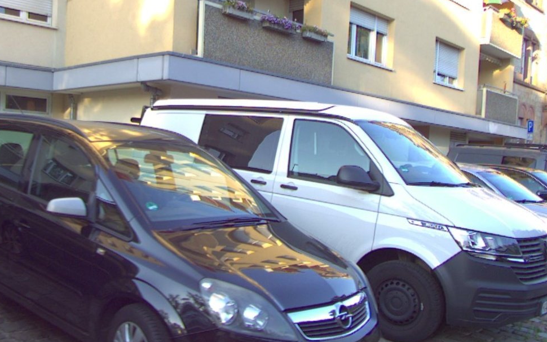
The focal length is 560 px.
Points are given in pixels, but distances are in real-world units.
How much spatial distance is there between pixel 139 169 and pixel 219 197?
3.83ft

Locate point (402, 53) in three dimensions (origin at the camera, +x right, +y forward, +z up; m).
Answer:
(3.64, 17.43, 3.30)

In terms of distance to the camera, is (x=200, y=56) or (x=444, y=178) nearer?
(x=444, y=178)

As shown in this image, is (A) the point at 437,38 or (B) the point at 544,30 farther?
(B) the point at 544,30

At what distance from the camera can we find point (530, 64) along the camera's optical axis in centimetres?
2718

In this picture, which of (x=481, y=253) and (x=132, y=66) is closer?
(x=481, y=253)

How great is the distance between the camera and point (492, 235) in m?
4.71

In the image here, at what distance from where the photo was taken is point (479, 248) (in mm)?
4830

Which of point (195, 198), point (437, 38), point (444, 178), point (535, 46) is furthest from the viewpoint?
point (535, 46)

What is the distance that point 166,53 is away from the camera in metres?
9.55

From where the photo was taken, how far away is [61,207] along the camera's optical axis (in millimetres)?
3357

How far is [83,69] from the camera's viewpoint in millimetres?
11092

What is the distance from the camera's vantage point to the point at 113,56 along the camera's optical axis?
11590 millimetres

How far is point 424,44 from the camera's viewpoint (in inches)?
725

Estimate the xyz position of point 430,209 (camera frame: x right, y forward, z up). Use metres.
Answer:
(1.25, 4.93, -0.31)

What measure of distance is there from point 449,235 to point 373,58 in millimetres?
12428

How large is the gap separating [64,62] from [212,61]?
15.1 ft

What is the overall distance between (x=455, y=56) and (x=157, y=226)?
1924 centimetres

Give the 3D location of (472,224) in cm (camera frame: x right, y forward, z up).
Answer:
(152, 480, -41)

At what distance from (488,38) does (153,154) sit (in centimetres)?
2037

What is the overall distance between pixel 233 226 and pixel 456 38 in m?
18.4

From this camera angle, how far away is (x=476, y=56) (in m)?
21.7

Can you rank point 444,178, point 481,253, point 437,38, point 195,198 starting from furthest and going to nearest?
1. point 437,38
2. point 444,178
3. point 481,253
4. point 195,198
